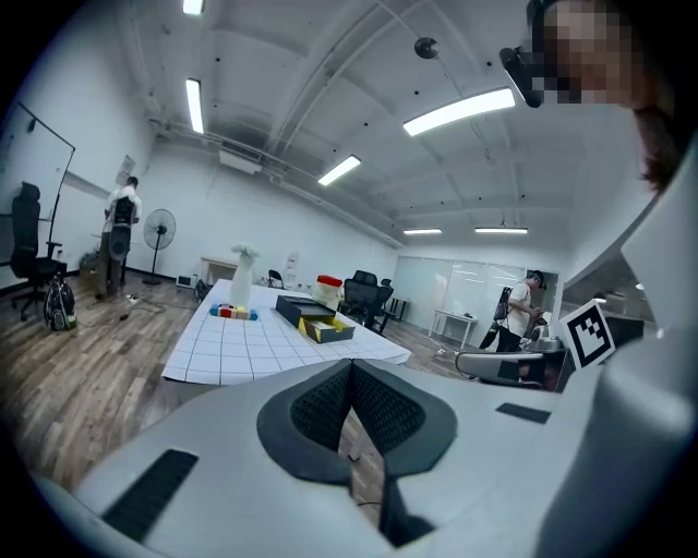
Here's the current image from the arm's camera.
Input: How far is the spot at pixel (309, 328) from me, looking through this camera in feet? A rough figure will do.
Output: 2ft.
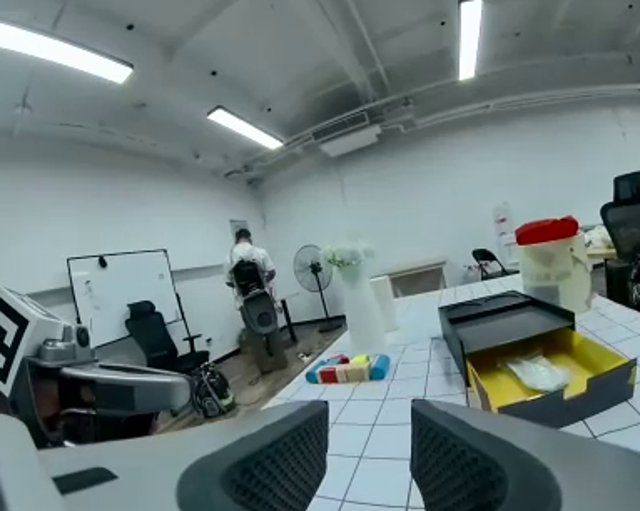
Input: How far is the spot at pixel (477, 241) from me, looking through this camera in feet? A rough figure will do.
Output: 11ft.
